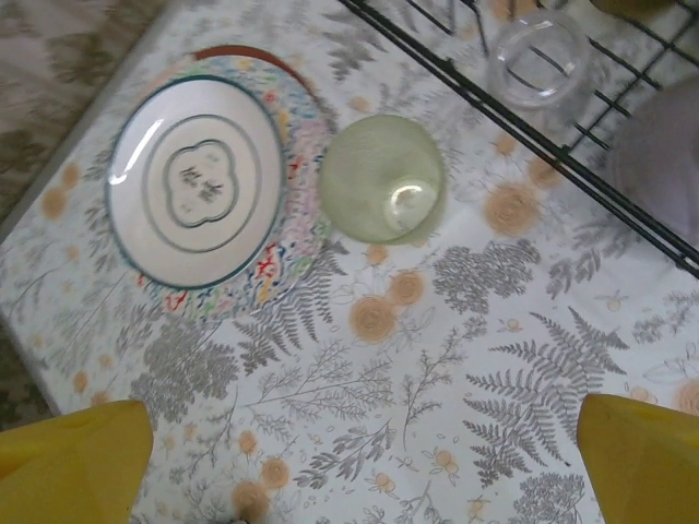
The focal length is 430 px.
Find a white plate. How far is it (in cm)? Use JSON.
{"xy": [198, 175], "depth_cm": 41.1}
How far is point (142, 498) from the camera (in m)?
0.446
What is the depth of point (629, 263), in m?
0.314
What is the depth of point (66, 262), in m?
0.492
